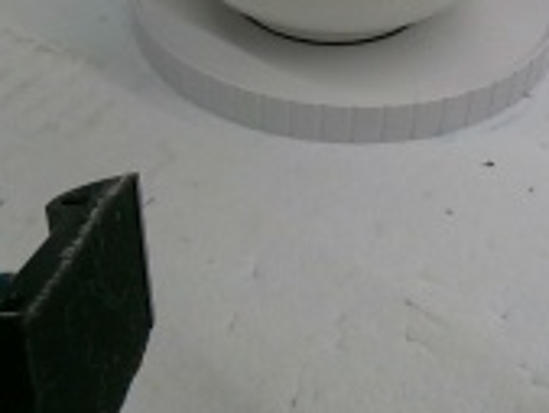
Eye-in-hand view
What distance is there between the spot at (x=498, y=395) and the spot at (x=332, y=336) in centimetres? Tell me briefly.
Answer: ~4.3 centimeters
Which one is closer up, the spot at (x=498, y=395) or the spot at (x=170, y=239)? Answer in a sentence.
Answer: It looks like the spot at (x=498, y=395) is nearer.
What's the camera depth reading for the spot at (x=268, y=284) in centimetres? Tell me briefly.
Answer: Depth: 19.0 centimeters.
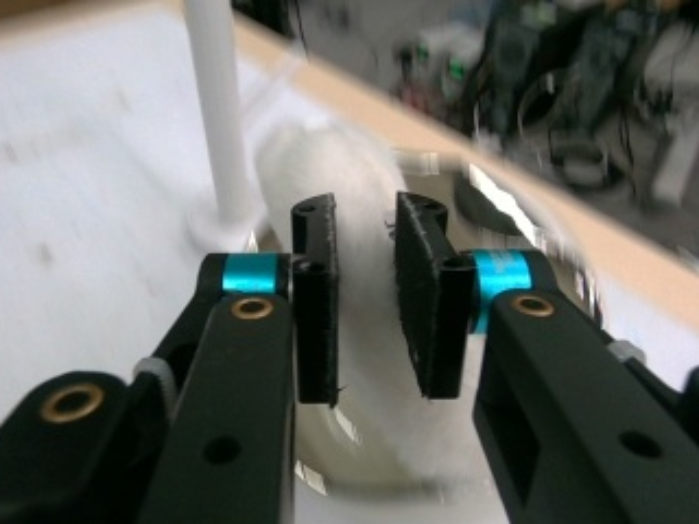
What distance is there between the spot at (x=407, y=25) and the spot at (x=40, y=459) in centimetres? Tell me briefly.
Answer: ~210.1 centimeters
Which one is closer up, the spot at (x=586, y=328) or the spot at (x=70, y=110)? Answer in a sentence.
Answer: It looks like the spot at (x=586, y=328) is nearer.
What's the camera depth reading for the spot at (x=662, y=439) in centimetres? Tell me briefly.
Answer: Depth: 5.2 centimeters.
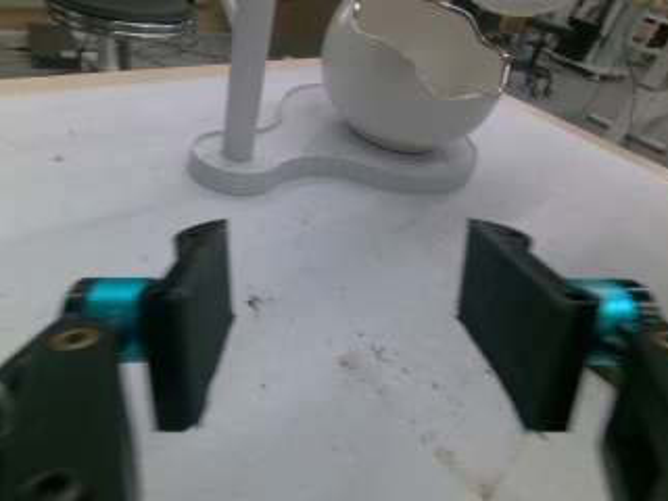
What distance is there between the spot at (x=577, y=76) and the spot at (x=51, y=134) in centimetres? Tell me briefly.
Answer: ~509.2 centimeters
Which one is closer up, the spot at (x=51, y=134) or the spot at (x=499, y=416)? Answer in a sentence.
Answer: It looks like the spot at (x=499, y=416) is nearer.
What's the camera depth reading for the spot at (x=558, y=468) in centimetres? Tell me briefly.
Answer: Depth: 18.0 centimeters.
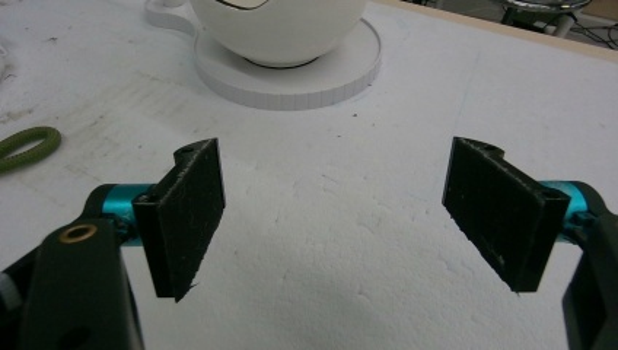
What distance is there between the spot at (x=70, y=207) and the spot at (x=589, y=320) in centimetres? Tell me briefly.
Answer: ~22.2 centimeters
Which one is closer up, the spot at (x=589, y=320) or the spot at (x=56, y=156)? Answer in a sentence.
Answer: It looks like the spot at (x=589, y=320) is nearer.
What's the camera depth reading for the spot at (x=231, y=292) in centimetres? Tell me briefly.
Answer: Depth: 14.8 centimeters.
